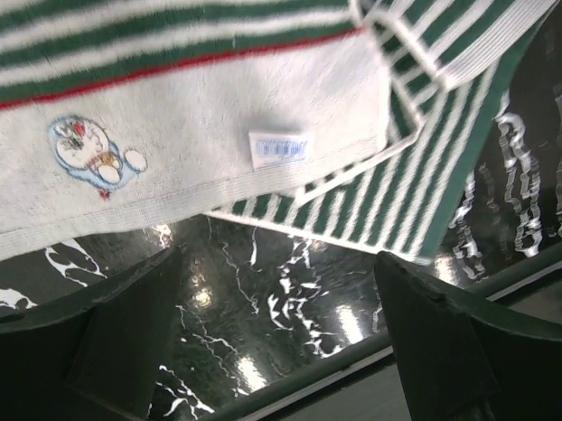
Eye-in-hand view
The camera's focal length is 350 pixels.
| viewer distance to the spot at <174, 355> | 28 cm |
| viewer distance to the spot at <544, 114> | 28 cm |
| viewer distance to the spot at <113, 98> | 18 cm |
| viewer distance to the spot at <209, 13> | 17 cm |
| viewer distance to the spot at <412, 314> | 11 cm |
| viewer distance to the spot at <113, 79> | 18 cm |
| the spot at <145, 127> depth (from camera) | 19 cm |
